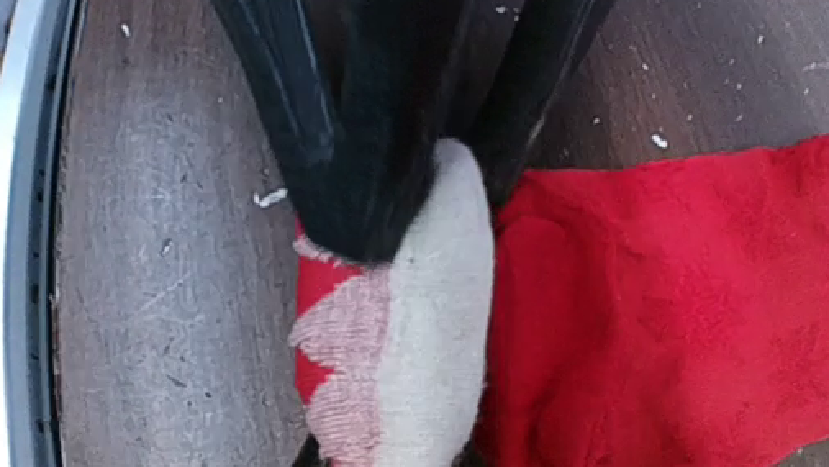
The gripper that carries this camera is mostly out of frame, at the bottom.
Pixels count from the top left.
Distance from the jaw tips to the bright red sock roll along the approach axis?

The approach depth from the fingertips to the bright red sock roll is about 2.3 centimeters.

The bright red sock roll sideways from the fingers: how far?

Measured left/right from the fingertips, the bright red sock roll sits 7.0 centimeters to the right.

